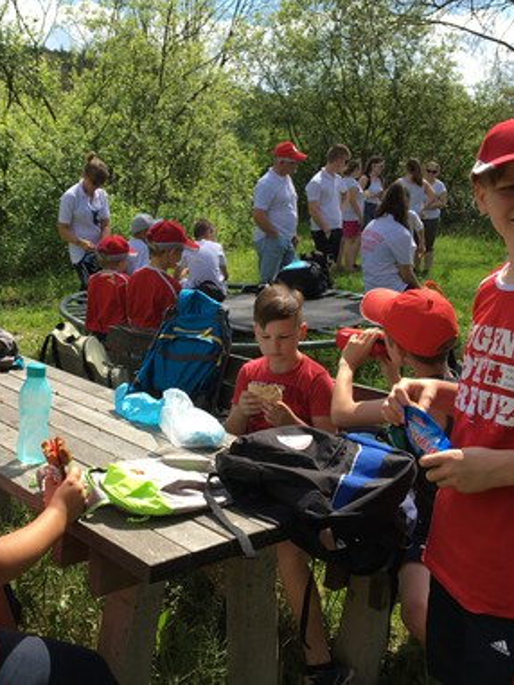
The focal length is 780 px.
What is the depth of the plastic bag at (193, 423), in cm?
291.0
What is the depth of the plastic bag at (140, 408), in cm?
329.1
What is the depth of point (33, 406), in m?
2.938
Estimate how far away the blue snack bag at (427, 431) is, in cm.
199.8
